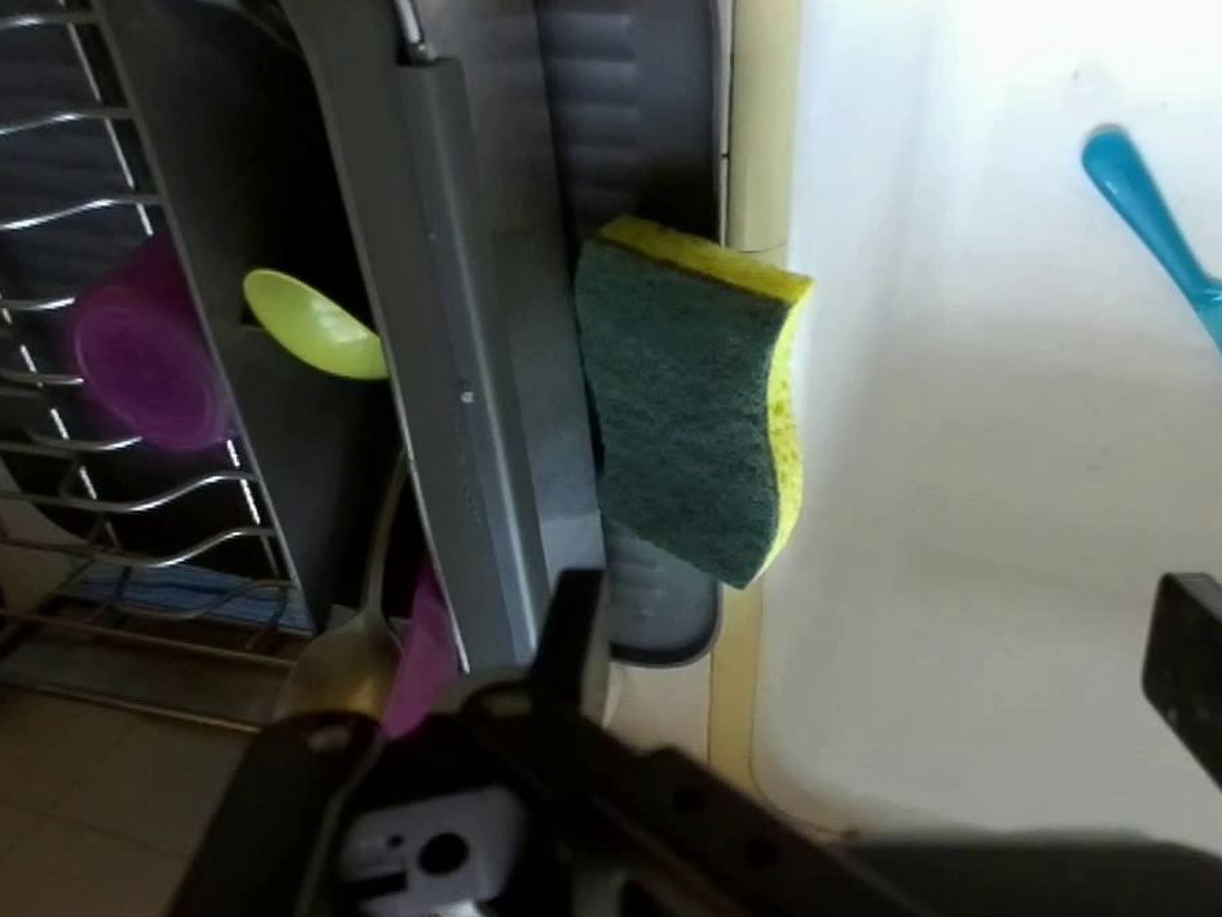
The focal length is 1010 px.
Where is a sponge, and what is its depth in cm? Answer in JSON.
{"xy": [689, 400], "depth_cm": 31.9}
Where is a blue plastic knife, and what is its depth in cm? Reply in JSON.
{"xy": [1191, 277], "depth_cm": 49.1}
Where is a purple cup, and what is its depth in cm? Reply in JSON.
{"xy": [146, 349], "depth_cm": 28.6}
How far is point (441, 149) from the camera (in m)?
0.241
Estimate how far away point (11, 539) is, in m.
0.524
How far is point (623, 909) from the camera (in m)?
0.098
